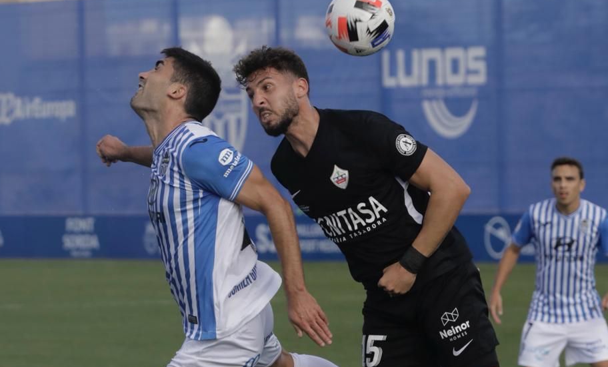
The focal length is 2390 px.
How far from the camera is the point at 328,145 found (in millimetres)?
11633

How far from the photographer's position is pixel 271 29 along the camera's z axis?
50659mm

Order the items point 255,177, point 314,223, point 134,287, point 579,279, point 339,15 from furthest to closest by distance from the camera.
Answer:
point 314,223
point 134,287
point 579,279
point 339,15
point 255,177

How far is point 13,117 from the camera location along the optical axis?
179ft

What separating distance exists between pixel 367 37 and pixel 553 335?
5287 millimetres

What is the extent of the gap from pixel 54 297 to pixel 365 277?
21.9 metres

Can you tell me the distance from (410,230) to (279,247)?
1.26 m

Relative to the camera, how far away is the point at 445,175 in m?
11.3

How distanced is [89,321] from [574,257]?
36.4ft

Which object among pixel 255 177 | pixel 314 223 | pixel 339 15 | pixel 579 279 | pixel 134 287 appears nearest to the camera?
pixel 255 177

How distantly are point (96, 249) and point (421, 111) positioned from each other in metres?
7.70

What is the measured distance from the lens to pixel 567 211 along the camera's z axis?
1816 centimetres

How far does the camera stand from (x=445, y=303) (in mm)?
11923

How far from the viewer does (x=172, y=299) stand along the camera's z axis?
32681 mm

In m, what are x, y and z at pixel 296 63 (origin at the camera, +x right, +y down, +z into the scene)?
(-0.04, -0.58, 11.55)

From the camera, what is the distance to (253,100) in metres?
11.4

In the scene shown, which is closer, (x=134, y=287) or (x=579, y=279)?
(x=579, y=279)

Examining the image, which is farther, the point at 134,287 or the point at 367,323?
the point at 134,287

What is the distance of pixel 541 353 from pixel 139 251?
3162 cm

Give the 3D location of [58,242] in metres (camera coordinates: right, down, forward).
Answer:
(-5.24, 1.26, 50.89)

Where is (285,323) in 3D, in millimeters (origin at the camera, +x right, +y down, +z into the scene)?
(-218, 1605, 27419)

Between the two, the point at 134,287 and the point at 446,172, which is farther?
the point at 134,287

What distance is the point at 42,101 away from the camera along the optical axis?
54.3 meters
